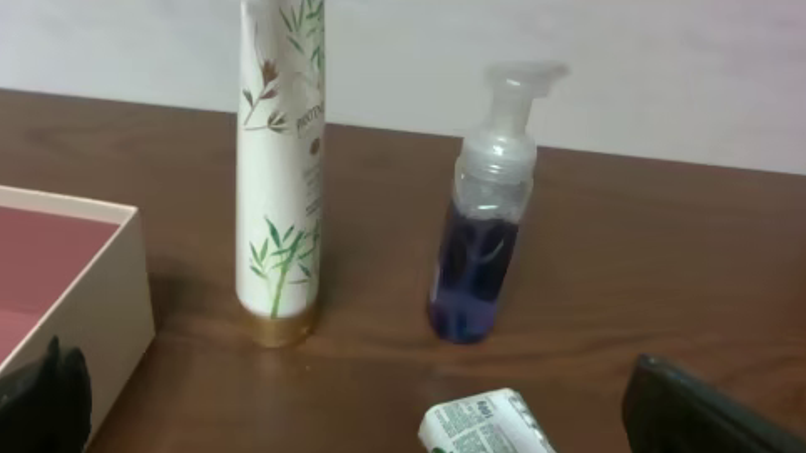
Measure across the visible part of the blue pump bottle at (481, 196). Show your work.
Physical size: about 4.0 cm
Edge pixels: (453, 188), (524, 208)
Size in the image = sqrt((524 - 453)^2 + (208 - 188)^2) = 74 px
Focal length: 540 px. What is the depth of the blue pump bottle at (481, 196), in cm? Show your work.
Distance = focal length * physical size / size in the image = 540 * 4.0 / 74 = 29.2 cm
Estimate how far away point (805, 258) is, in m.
0.464
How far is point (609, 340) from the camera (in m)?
0.356
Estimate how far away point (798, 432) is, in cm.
30.5
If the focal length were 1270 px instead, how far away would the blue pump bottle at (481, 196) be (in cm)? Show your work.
Distance = focal length * physical size / size in the image = 1270 * 4.0 / 74 = 68.6 cm
